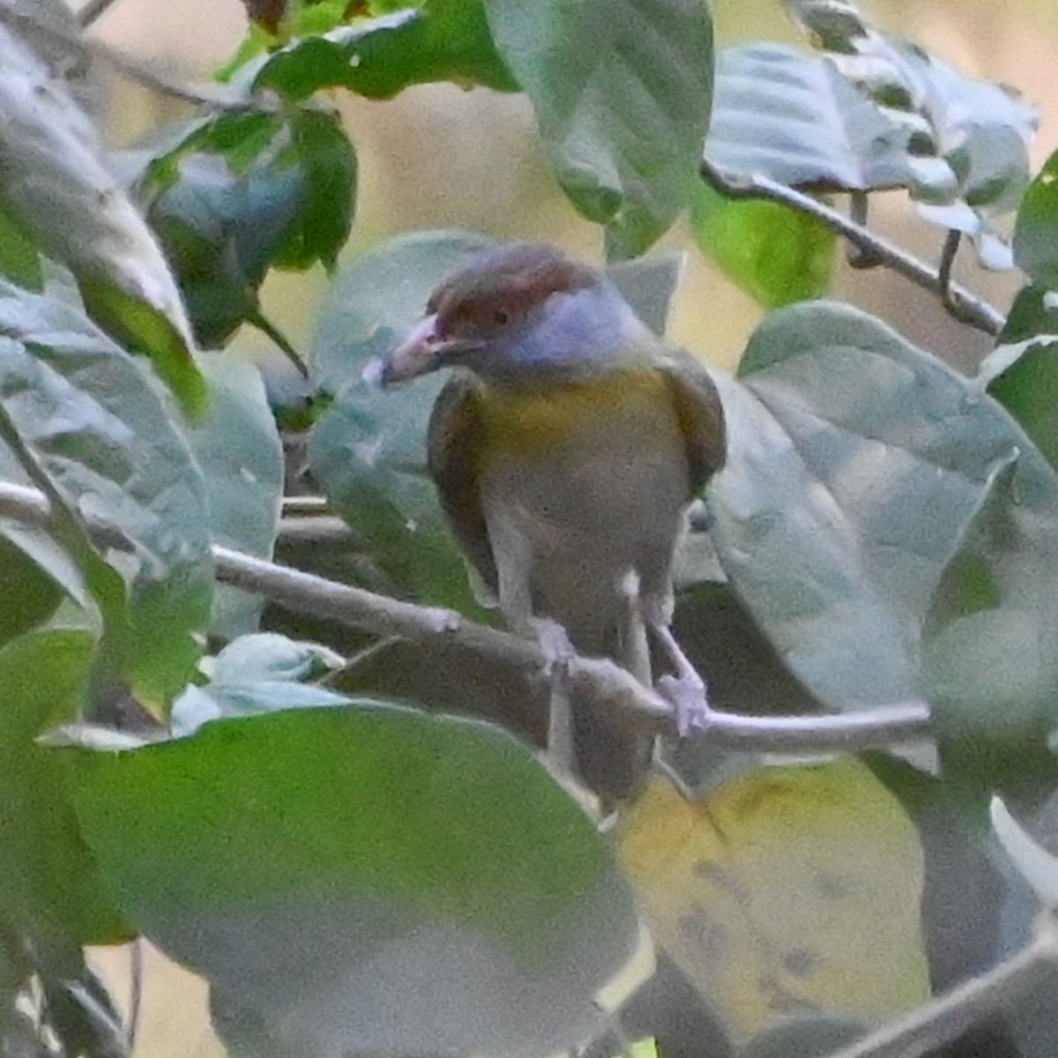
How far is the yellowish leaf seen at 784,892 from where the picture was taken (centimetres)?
Around 51.0 cm.

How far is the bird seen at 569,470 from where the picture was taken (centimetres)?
Around 62.5 cm.

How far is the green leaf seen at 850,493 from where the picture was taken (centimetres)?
Around 52.3 cm.

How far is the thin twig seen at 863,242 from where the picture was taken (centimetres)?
Around 61.8 cm.

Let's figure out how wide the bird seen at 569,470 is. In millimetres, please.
That'd be about 73 mm.

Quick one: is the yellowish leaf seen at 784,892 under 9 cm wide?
yes

